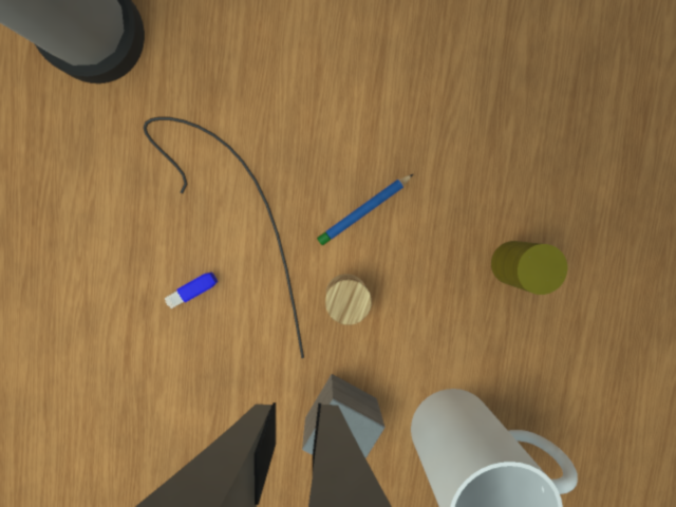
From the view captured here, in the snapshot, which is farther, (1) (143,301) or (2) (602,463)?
(2) (602,463)

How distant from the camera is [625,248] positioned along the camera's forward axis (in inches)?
14.30

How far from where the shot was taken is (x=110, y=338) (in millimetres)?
351

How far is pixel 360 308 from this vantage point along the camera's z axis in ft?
1.053

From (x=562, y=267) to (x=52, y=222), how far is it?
0.468 meters

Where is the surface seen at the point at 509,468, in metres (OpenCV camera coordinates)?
(0.157, 0.197, 0.328)

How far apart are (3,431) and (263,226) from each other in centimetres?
33.0

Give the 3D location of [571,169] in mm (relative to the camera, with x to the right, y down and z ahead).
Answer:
(231, -83, 354)

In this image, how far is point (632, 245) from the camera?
363mm

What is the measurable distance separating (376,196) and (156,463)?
348mm

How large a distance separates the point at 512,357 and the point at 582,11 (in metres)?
0.343

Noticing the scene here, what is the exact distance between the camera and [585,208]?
358mm

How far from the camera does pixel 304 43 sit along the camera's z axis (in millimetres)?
334

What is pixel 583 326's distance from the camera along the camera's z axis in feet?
1.210

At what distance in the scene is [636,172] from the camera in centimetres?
35.7

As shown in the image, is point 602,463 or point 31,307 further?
point 602,463

